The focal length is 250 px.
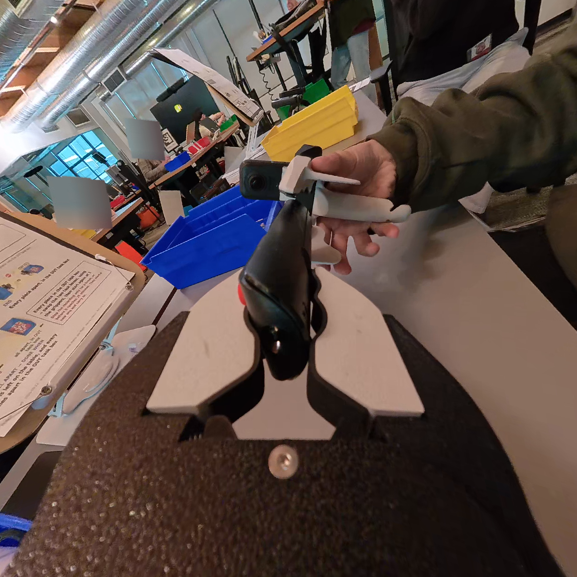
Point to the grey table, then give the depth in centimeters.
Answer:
[440,314], 25.3 centimeters

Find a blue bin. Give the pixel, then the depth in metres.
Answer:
(207,249), 0.493 metres

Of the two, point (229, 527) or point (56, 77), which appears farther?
point (56, 77)

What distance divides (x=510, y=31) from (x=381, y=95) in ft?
1.625

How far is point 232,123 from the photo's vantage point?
186.02 inches

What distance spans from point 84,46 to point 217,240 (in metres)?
6.697

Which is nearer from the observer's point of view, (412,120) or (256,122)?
(412,120)

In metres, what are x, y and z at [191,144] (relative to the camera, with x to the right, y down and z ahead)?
(-1.327, -1.982, 3.432)

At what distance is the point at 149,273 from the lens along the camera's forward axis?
317.1 centimetres

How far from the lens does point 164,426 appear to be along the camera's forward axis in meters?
0.058

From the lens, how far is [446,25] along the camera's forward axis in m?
0.967

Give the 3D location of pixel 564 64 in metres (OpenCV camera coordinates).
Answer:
(0.277, -0.225, 0.255)

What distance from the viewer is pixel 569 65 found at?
253 mm

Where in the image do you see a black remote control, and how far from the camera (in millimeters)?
(278, 265), 93 millimeters

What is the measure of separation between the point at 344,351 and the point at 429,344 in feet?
0.654

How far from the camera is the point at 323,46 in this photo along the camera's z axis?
2450 mm

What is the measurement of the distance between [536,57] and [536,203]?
1278mm

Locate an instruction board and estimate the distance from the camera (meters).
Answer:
[51, 314], 0.363 meters

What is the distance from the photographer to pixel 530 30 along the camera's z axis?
1013 millimetres

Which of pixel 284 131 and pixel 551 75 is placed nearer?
pixel 551 75

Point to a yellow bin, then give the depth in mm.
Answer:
[310, 125], 749 mm

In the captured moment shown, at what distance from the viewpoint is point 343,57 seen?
273.9 cm
